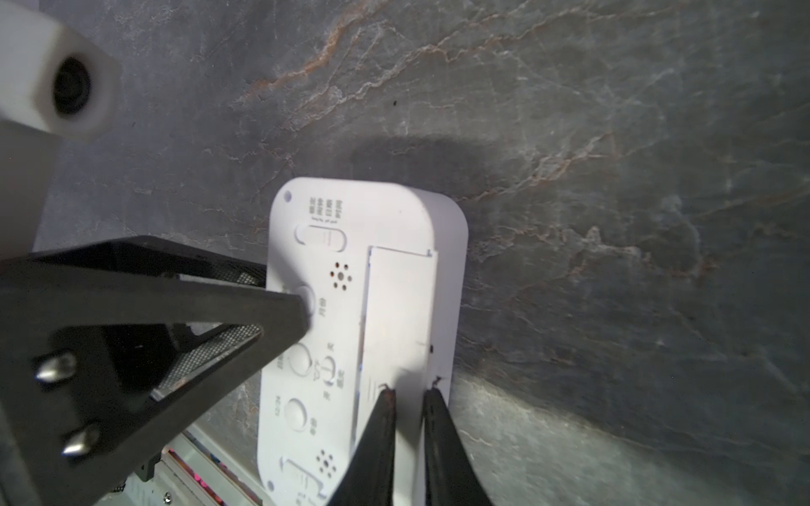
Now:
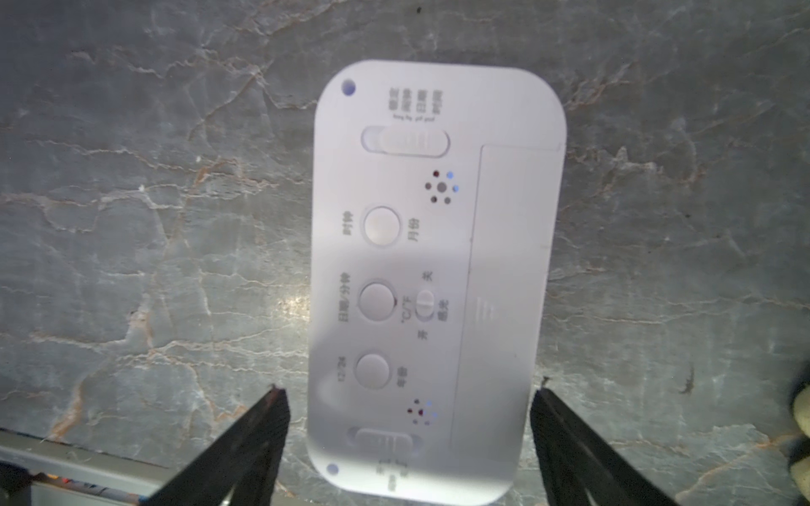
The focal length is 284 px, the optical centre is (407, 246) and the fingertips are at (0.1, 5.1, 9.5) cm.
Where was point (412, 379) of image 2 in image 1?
[320, 431]
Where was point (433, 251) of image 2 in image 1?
[334, 327]
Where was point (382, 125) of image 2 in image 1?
[305, 224]
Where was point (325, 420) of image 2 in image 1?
[266, 443]
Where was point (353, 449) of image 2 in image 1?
[282, 475]
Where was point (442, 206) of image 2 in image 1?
[341, 291]
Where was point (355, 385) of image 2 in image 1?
[284, 422]
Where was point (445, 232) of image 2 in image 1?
[343, 313]
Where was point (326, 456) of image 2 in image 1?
[267, 473]
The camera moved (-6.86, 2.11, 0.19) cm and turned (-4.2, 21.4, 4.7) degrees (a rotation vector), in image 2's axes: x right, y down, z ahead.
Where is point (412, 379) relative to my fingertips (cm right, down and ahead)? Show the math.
Match in image 1: (320, 431)
Lens distortion: small
Without the rotation = (320, 431) rotated by (4.2, -21.4, -4.7) degrees = (209, 447)
Disparity in x = 209 − 412 = -203 px
Pixels from centre = 209 − 407 = -198 px
Depth = (focal length × move right − pixels from centre × move ahead) ÷ disparity = (284 × (-6.86) − (-198) × 0.19) ÷ (-203) = (-1948.24 − (-37.62)) ÷ (-203) = -1910.62 ÷ (-203) = 9.4 cm
Right of the camera ≈ 0.2 cm
Down from the camera ≈ 4.1 cm
Offset = (right, down, depth) − fingertips = (0.2, 4.1, 9.4) − (0.1, 5.1, 9.5) = (0.1, -1.0, -0.1) cm
Between the fingers? yes
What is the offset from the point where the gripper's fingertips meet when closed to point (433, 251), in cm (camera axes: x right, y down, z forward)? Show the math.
Match in image 1: (334, 327)
Lens distortion: small
Without the rotation = (334, 327) rotated by (4.2, -21.4, -4.7) degrees = (213, 329)
Disparity in x = 213 − 433 = -220 px
Pixels from centre = 213 − 407 = -194 px
Depth = (focal length × move right − pixels from centre × move ahead) ÷ disparity = (284 × (-6.86) − (-194) × 0.19) ÷ (-220) = (-1948.24 − (-36.86)) ÷ (-220) = -1911.38 ÷ (-220) = 8.7 cm
Right of the camera = (x − centre x) × depth ÷ focal length = (433 − 407) × 8.7 ÷ 284 = 0.8 cm
Down from the camera = (y − centre y) × depth ÷ focal length = (251 − 246) × 8.7 ÷ 284 = 0.2 cm
Offset = (right, down, depth) − fingertips = (0.8, 0.2, 8.7) − (0.1, 5.1, 9.5) = (0.7, -4.9, -0.8) cm
Between the fingers? no
